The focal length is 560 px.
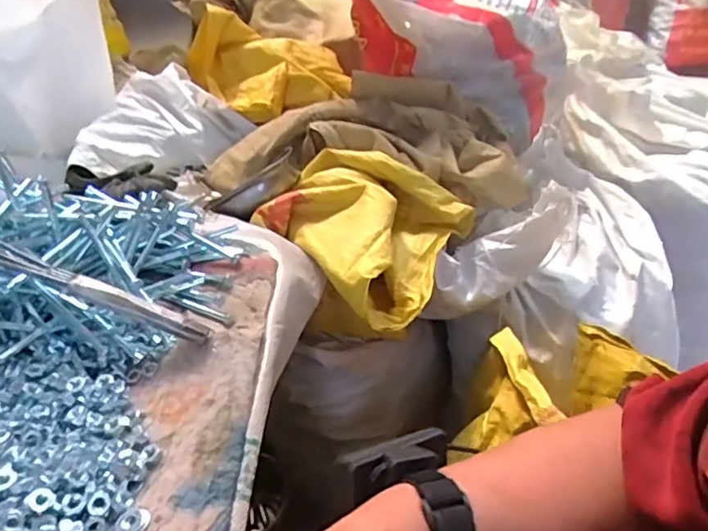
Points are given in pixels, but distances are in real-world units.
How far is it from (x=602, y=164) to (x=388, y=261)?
1.949 ft

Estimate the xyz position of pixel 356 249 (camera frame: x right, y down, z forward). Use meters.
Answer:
(0.003, -0.017, 0.585)

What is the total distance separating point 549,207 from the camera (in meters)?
0.699

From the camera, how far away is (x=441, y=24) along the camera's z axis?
2.434 feet

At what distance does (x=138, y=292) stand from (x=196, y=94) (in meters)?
0.468

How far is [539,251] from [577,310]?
0.294 feet

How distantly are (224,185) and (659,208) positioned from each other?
736 mm

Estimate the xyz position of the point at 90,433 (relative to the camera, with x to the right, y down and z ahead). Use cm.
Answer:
(-19.4, 12.3, 42.3)

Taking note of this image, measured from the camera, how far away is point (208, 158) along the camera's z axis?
86.9cm

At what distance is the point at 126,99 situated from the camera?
3.110 feet

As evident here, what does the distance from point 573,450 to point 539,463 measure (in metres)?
0.025

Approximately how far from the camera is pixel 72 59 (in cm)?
107.6

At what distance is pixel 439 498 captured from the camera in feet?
0.990

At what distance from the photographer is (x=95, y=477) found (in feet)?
1.279

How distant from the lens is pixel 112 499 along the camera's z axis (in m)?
0.385

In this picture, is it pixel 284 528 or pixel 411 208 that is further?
pixel 284 528

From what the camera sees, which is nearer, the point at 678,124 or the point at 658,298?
the point at 658,298

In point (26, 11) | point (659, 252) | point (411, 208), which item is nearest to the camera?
point (411, 208)

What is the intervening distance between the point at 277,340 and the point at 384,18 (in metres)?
0.466

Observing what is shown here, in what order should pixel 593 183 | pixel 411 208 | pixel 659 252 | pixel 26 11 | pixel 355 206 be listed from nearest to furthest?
1. pixel 355 206
2. pixel 411 208
3. pixel 659 252
4. pixel 593 183
5. pixel 26 11

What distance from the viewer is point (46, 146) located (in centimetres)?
111.4

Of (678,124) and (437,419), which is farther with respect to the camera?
(678,124)

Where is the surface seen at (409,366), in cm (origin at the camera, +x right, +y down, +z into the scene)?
(7.9, 14.2, 80.3)
